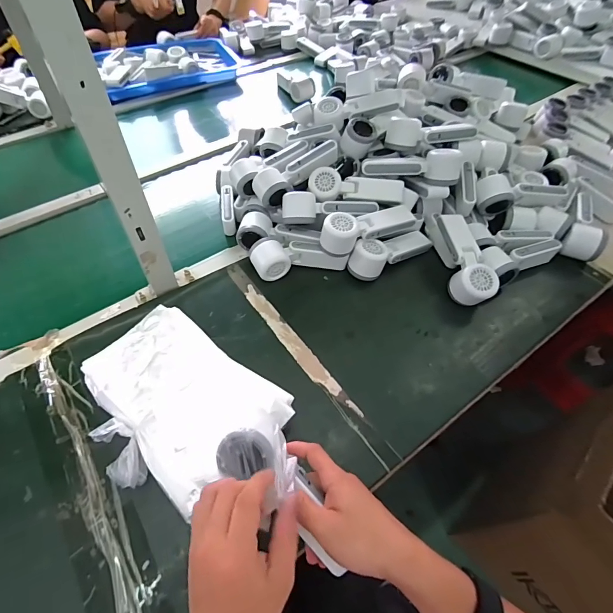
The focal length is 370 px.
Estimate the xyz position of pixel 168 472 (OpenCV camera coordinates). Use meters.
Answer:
(-0.155, 0.184, 0.405)

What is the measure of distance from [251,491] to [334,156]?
0.569m

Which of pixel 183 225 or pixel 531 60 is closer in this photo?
pixel 183 225

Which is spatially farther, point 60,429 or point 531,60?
point 531,60

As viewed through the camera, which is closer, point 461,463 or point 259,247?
point 259,247

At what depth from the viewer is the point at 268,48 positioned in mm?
1244

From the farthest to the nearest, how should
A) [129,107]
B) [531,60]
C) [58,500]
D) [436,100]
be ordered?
1. [531,60]
2. [129,107]
3. [436,100]
4. [58,500]

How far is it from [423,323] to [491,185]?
0.290 m

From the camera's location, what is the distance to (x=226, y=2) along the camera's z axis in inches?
53.88

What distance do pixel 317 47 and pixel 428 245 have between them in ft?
3.042

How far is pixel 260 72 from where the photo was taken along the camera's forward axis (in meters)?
1.179

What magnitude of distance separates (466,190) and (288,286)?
36.3cm

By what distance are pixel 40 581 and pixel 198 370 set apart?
0.269m

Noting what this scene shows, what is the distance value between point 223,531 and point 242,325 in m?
0.323

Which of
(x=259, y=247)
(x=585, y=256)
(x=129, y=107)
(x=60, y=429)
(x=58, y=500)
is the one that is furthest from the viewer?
(x=129, y=107)

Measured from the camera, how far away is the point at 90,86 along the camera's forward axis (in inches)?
13.24

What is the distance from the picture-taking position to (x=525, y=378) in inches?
49.51

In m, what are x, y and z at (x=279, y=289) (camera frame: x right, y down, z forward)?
(-0.048, -0.029, 0.618)

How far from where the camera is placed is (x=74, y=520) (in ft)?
1.362

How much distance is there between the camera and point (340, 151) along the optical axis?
714 millimetres

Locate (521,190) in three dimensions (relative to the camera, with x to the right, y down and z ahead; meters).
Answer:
(0.380, -0.210, 0.682)

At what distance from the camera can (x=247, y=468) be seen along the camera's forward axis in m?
0.346

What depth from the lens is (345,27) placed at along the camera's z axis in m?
1.274
